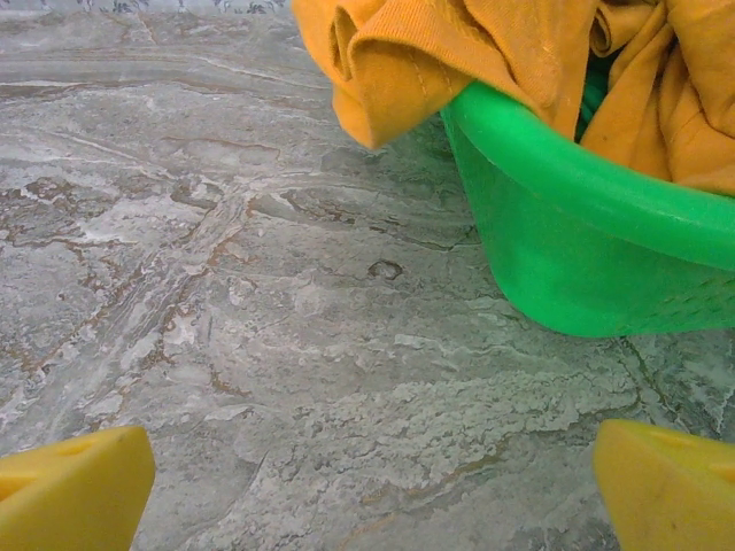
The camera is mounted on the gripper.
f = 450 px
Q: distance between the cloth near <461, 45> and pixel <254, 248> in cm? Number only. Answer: 13.1
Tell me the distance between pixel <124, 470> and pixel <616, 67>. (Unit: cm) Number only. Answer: 23.4
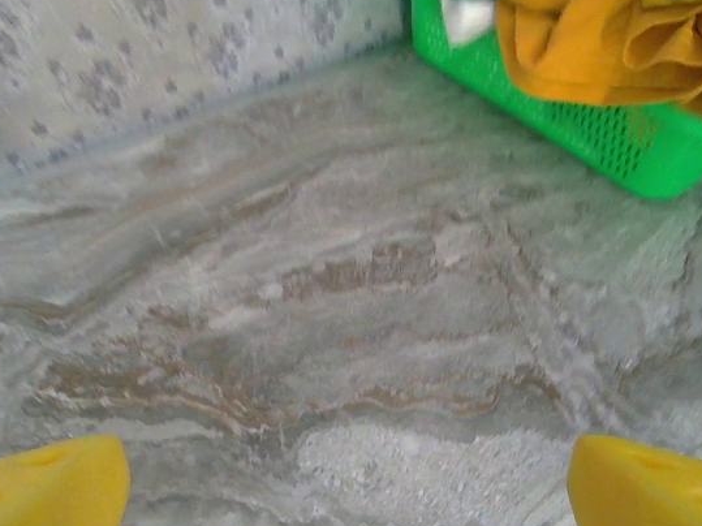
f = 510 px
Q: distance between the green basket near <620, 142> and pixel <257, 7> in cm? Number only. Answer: 33.3
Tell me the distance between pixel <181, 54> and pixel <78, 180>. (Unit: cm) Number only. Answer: 14.3
